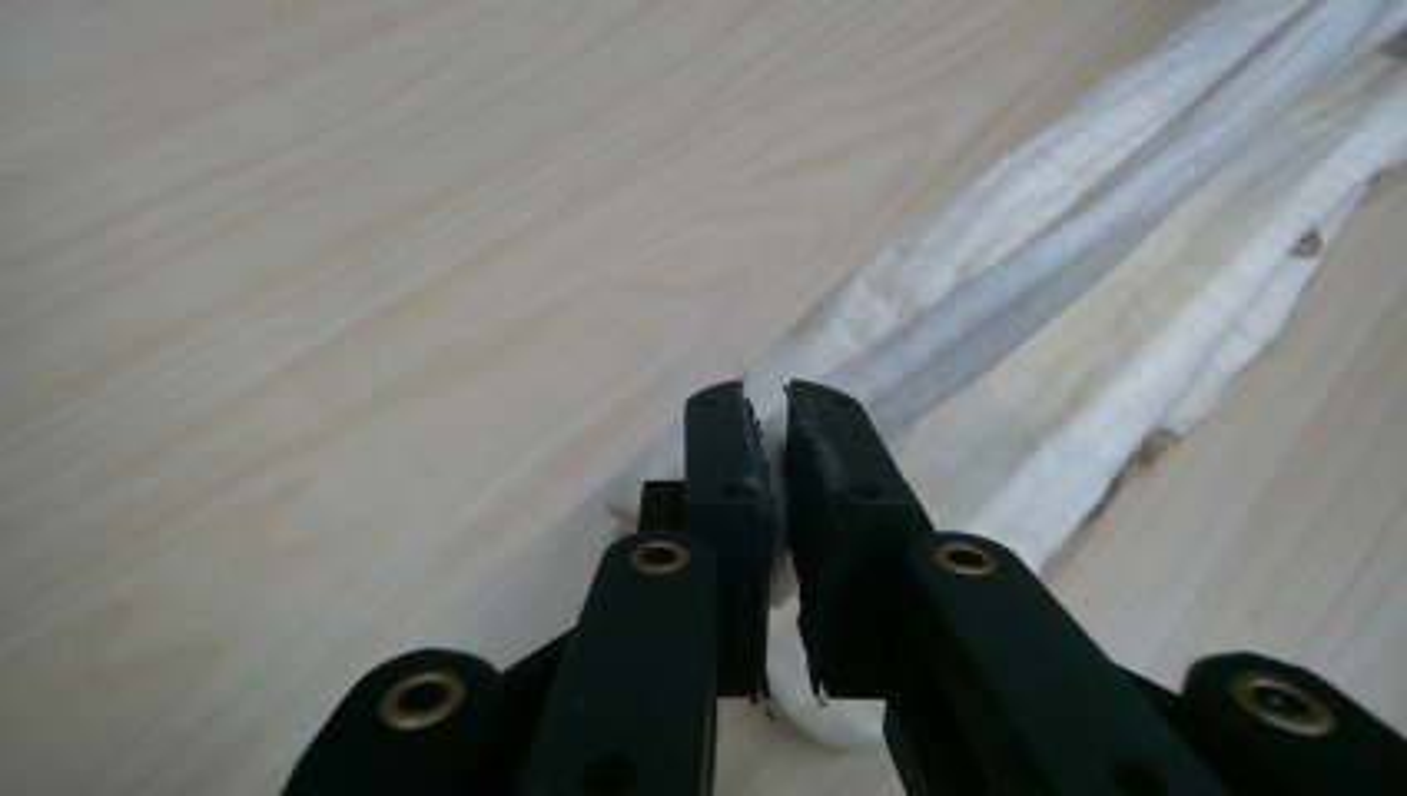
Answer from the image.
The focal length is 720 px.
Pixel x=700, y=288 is 0.000 meters above the work surface.
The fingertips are 0.050 meters off the work surface.
